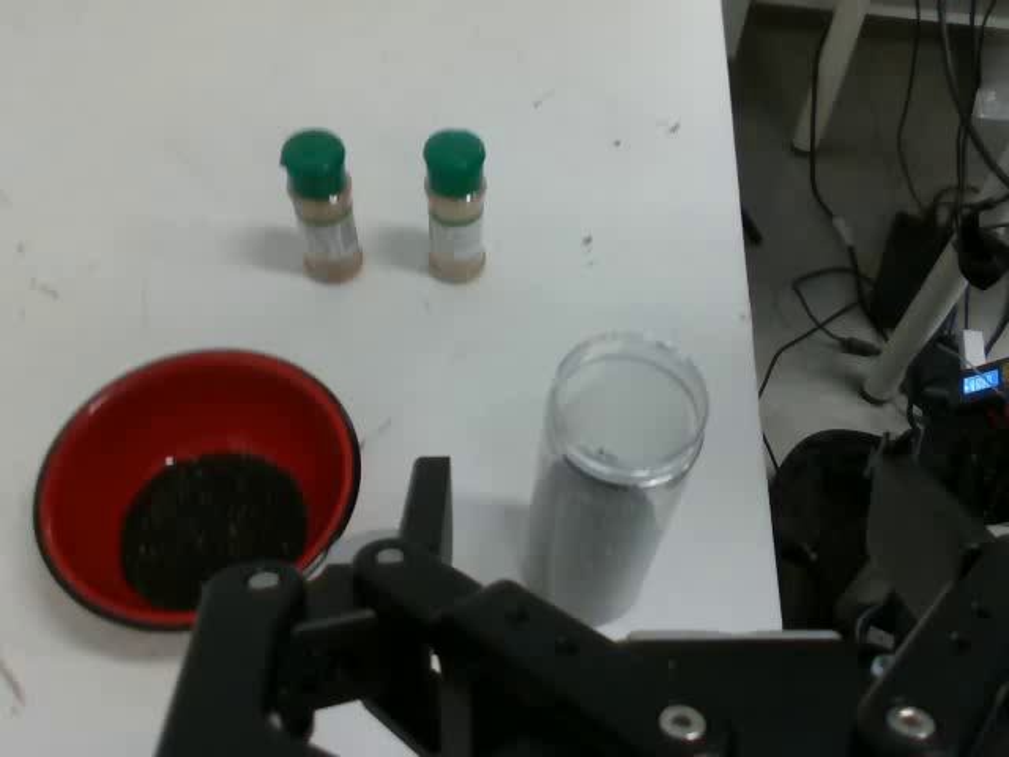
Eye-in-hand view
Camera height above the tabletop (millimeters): 487
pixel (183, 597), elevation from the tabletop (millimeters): 22
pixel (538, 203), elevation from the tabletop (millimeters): 0
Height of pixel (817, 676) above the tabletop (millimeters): 375
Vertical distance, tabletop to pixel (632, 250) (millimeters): 0
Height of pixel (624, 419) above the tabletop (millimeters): 170
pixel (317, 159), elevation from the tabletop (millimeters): 101
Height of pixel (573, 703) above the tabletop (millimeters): 386
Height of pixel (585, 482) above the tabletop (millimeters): 155
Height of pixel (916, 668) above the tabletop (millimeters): 383
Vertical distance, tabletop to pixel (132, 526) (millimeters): 18
